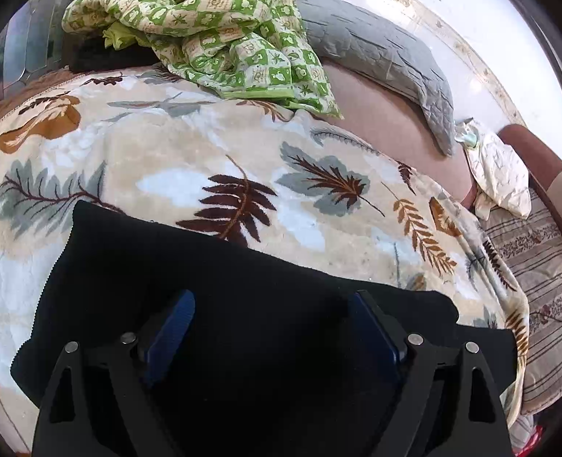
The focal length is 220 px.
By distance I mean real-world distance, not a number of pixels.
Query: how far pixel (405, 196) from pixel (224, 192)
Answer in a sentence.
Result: The estimated distance from pixel (224, 192) to pixel (405, 196) is 327 mm.
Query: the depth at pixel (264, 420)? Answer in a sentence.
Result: Pixel (264, 420) has a depth from the camera of 78 mm.
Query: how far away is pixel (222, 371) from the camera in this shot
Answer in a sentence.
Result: From where the picture was taken, pixel (222, 371) is about 90 mm away.
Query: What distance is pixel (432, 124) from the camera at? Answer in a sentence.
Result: The image puts pixel (432, 124) at a depth of 451 mm.
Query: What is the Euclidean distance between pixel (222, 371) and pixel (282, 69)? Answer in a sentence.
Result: The distance of pixel (222, 371) from pixel (282, 69) is about 424 mm.
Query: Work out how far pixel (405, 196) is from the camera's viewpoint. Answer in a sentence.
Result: Measured from the camera, pixel (405, 196) is 360 mm away.
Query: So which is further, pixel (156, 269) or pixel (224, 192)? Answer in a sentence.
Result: Of pixel (156, 269) and pixel (224, 192), the more remote from the camera is pixel (224, 192).
